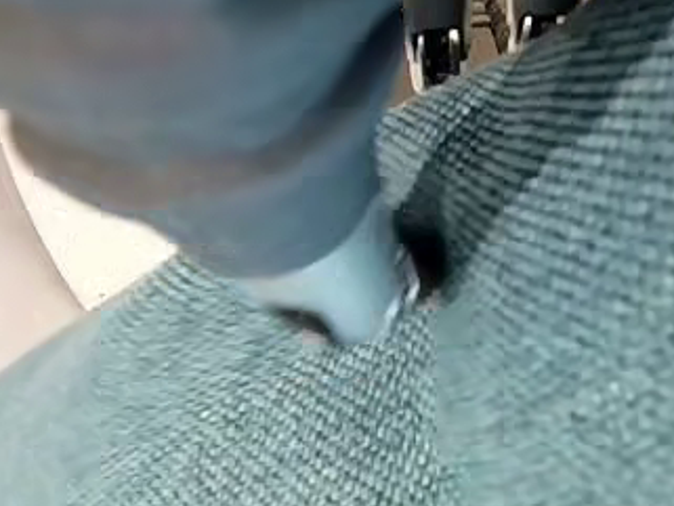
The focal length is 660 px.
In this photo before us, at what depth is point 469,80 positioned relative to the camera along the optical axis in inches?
4.13

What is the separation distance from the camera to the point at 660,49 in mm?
74

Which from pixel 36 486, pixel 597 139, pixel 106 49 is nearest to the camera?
pixel 106 49

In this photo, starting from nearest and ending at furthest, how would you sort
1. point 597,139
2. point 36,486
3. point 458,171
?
point 597,139
point 458,171
point 36,486

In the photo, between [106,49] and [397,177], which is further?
[397,177]

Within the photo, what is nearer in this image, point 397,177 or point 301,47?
point 301,47

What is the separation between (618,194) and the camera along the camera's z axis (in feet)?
0.26

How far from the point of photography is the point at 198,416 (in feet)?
0.43

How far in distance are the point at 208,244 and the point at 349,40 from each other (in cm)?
3.0

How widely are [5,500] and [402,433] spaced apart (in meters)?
0.12

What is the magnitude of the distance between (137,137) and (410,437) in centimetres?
6.6

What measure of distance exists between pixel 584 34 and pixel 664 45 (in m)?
0.01

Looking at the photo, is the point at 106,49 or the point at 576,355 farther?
the point at 576,355

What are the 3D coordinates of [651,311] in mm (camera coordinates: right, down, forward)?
(38, 7, 77)

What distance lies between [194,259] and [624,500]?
0.208 feet

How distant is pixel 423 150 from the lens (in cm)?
10.6

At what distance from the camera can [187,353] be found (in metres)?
0.14

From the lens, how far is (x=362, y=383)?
111 millimetres

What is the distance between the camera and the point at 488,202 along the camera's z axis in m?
0.10

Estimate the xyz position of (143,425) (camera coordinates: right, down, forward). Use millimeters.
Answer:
(-39, 35, 142)

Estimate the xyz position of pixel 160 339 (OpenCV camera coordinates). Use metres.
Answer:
(-0.036, 0.018, 0.142)

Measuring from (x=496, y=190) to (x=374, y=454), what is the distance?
0.05 meters

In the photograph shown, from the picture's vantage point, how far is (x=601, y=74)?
0.268 feet
